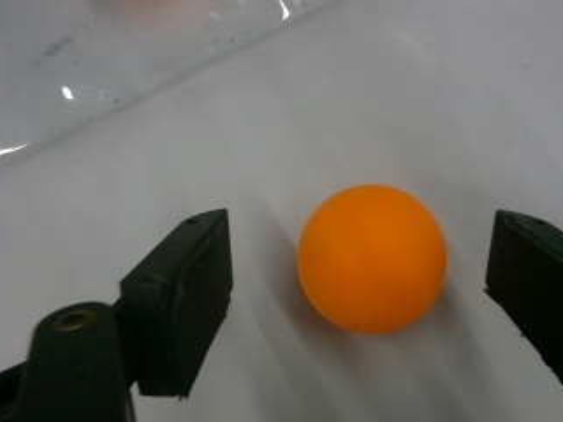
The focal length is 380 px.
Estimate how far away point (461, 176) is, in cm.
13.1
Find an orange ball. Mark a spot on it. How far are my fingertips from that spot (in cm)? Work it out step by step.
Where the fingertips would meet: at (358, 232), depth ≈ 11.2 cm
Orange ball: at (372, 247), depth ≈ 8.8 cm
Forward = object depth − fingertip depth = 8.8 − 11.2 = -2.4 cm
Right of the fingertips ≈ 0.1 cm
Down from the fingertips ≈ 0.2 cm
Total distance = √(forward² + right² + down²) = √((-2.4)² + 0.1² + 0.2²) = 2.4 cm
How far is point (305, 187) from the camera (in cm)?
12.9
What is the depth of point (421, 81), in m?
0.14
